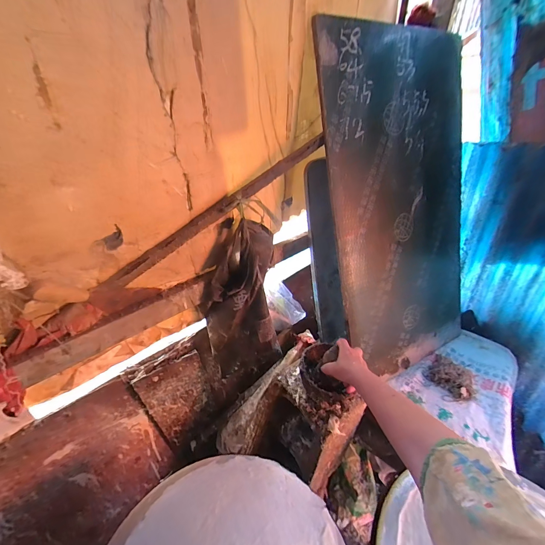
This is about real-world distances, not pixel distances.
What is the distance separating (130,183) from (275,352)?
1.593 ft

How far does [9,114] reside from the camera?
0.995 feet

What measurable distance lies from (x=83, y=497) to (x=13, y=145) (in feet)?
2.519

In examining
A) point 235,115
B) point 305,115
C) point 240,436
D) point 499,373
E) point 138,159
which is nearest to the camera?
point 138,159

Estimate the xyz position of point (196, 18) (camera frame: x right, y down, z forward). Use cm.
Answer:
(-10.8, -36.1, 40.8)

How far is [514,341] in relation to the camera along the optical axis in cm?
96.4

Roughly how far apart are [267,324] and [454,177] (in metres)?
0.719

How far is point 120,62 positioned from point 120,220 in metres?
0.211

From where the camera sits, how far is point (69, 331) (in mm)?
469

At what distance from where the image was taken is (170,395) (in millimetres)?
702

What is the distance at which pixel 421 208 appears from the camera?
2.731 feet

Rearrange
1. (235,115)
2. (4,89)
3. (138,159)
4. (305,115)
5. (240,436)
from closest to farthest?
(4,89) < (138,159) < (235,115) < (305,115) < (240,436)

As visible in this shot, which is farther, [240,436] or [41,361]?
[240,436]

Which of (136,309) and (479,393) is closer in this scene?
(136,309)

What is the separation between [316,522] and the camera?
0.464 metres

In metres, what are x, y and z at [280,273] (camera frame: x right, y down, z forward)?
(0.023, 0.004, 0.839)

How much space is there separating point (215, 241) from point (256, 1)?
1.357 feet

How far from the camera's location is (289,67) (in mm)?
576

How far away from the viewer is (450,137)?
32.47 inches

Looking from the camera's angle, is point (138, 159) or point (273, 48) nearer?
point (138, 159)

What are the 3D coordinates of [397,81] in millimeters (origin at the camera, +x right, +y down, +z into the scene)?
(300, -457, 687)

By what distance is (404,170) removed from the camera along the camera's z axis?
0.746 metres

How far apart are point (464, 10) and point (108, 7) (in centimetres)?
92.3
